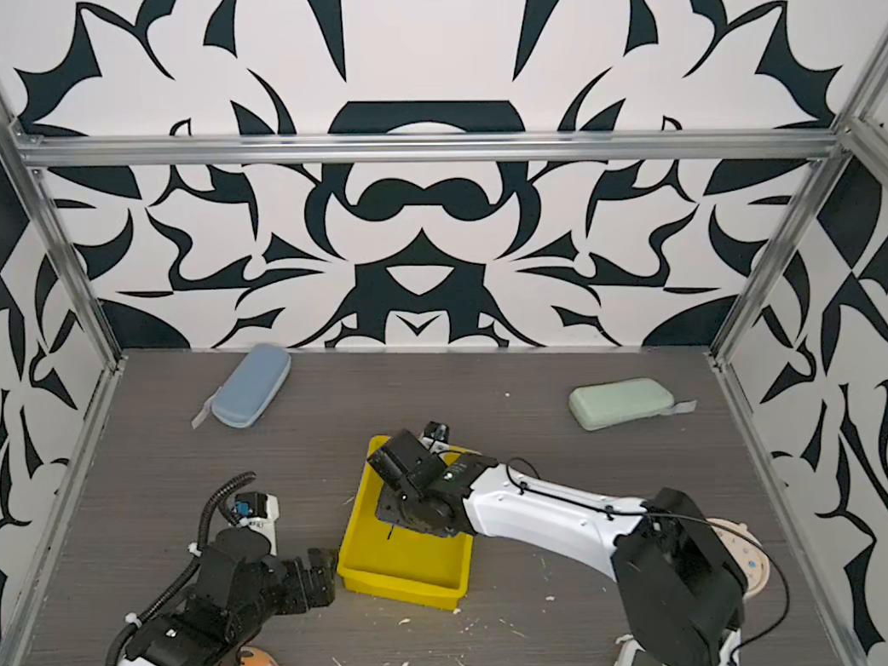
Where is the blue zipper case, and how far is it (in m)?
(244, 395), 1.139 m
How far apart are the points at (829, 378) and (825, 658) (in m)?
0.41
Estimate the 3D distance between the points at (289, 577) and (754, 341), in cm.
96.5
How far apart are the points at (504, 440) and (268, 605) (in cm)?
58.3
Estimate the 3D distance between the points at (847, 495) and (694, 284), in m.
0.44
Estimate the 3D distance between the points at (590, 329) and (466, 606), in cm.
62.2
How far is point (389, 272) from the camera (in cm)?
115.6
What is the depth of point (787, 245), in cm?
107.4
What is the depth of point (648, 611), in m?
0.53
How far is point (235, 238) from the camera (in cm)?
109.7
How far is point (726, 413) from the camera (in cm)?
116.7
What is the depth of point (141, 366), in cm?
123.1
